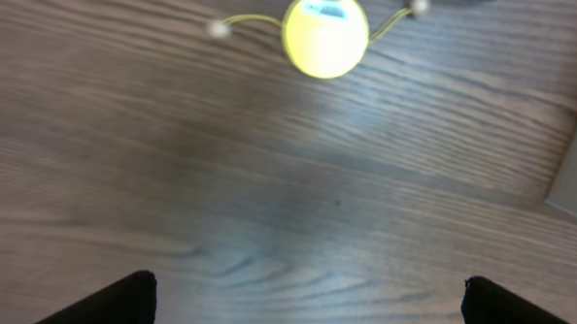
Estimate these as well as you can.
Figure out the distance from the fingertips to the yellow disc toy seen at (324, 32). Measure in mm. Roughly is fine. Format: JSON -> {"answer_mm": 151}
